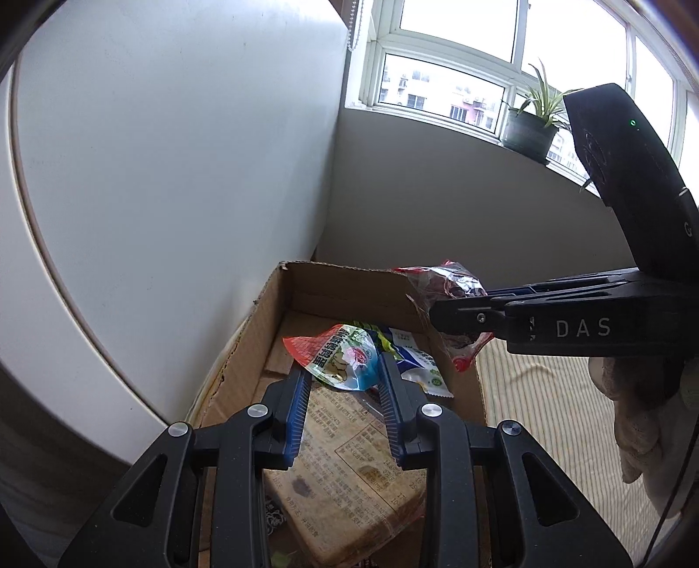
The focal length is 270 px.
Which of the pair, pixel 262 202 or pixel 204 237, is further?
pixel 262 202

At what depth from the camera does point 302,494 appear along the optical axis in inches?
4.08

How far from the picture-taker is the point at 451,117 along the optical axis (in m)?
1.073

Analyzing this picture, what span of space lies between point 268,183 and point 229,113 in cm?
11.2

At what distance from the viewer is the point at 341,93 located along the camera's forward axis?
19.08 inches

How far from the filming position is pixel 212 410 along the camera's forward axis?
5.19 inches

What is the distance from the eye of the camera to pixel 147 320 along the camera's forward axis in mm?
118

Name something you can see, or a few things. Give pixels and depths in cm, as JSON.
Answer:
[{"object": "potted plant", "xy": [531, 127], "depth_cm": 44.8}, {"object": "open cardboard box", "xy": [306, 286], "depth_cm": 25.7}, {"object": "wrapped bread loaf", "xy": [354, 472], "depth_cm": 11.3}]

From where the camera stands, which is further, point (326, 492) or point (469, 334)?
point (469, 334)

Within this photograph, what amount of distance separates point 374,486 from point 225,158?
0.225 metres

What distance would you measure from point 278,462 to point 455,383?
16.5cm

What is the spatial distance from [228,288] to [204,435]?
0.171 metres

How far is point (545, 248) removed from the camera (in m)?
0.628

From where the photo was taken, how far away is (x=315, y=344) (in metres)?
0.115

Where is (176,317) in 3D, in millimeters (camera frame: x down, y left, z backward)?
(17, 109, -149)

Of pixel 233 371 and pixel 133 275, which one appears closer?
pixel 133 275

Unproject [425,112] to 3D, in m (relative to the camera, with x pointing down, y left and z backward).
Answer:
(-0.876, -0.394, -1.071)

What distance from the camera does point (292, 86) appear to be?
0.781ft
